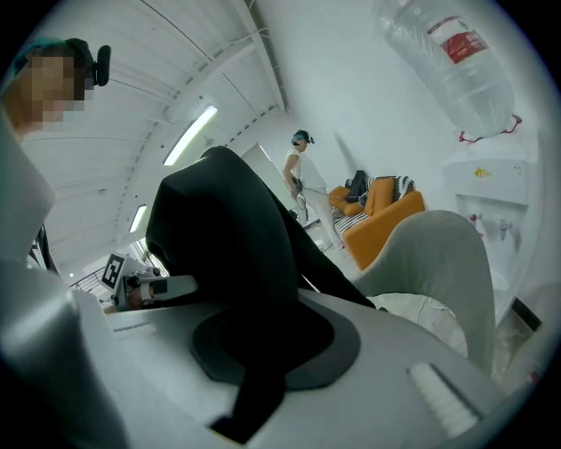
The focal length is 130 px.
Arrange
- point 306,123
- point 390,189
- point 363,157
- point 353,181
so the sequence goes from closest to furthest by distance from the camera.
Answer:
point 390,189
point 363,157
point 353,181
point 306,123

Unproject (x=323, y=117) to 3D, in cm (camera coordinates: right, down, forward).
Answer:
(58.5, -146.0, 151.7)

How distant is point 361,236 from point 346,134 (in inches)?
47.63

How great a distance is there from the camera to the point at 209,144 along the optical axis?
2089 millimetres

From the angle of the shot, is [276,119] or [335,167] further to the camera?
[276,119]

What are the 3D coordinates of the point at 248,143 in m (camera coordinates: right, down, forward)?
(-0.805, -2.038, 3.053)

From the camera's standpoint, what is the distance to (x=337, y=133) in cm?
148.2

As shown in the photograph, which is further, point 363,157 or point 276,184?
point 276,184

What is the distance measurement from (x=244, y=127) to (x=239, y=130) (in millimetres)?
126

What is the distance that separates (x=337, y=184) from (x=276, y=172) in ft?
4.86

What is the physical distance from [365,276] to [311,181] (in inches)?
52.97

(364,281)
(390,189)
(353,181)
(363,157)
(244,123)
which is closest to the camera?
(364,281)

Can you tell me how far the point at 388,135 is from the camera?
73.6cm

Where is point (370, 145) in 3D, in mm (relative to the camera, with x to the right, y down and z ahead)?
(845, -743, 1024)

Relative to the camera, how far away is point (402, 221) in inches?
12.97

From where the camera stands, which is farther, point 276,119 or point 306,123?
point 276,119

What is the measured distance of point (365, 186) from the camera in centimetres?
139.7

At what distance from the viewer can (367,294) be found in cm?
41.9

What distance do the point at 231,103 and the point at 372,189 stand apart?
261.2 centimetres

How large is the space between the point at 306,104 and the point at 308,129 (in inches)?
27.01

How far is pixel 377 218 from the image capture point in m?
0.82

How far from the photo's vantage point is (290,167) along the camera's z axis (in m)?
1.53

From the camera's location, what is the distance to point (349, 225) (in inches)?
51.95
